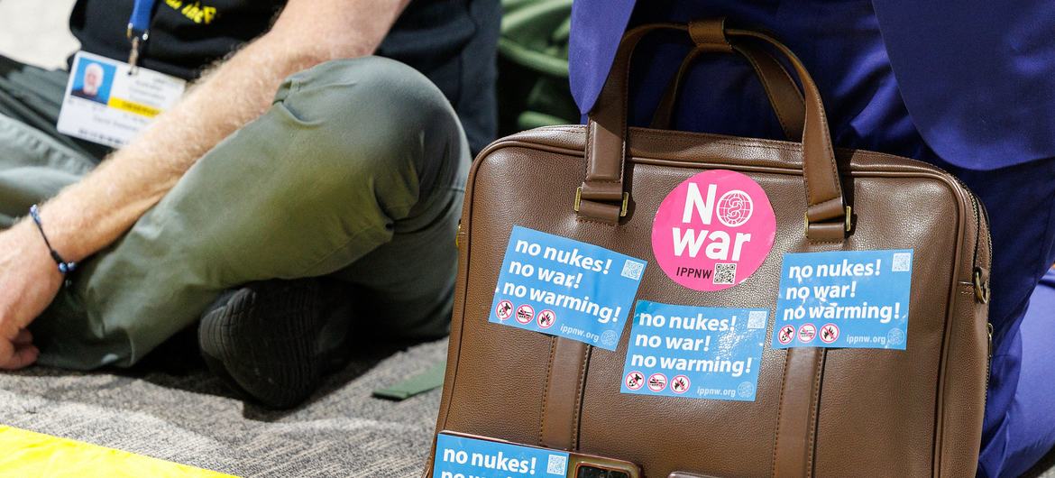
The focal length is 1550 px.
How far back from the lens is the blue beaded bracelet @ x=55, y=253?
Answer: Looks like 133.1 centimetres.
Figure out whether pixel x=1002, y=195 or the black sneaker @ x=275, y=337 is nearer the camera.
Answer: The closer one is pixel x=1002, y=195.
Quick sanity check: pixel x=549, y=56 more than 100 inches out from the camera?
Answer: nope
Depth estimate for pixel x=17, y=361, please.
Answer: 136.7 centimetres, roughly.
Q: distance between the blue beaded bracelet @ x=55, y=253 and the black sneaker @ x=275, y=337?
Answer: roughly 20.6 centimetres
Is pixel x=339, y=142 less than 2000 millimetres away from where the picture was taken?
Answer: yep
